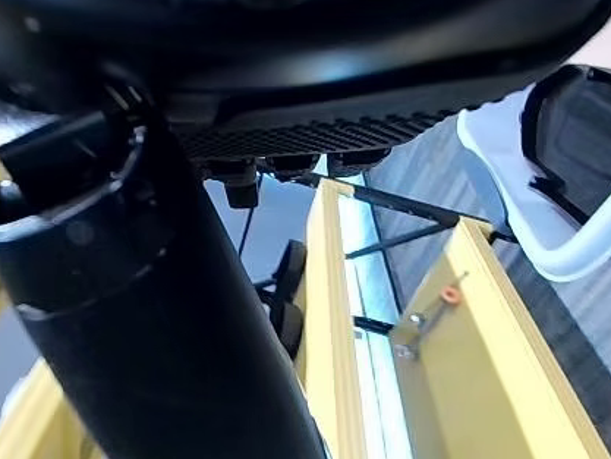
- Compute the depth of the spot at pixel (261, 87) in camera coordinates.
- approximately 2.5 inches
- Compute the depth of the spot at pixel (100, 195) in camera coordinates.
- approximately 2.3 inches
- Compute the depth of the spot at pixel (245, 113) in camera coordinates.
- approximately 2.6 inches
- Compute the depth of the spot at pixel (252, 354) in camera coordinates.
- approximately 2.9 inches
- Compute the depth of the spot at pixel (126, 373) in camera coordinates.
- approximately 2.6 inches
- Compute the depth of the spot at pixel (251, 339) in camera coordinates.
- approximately 2.9 inches
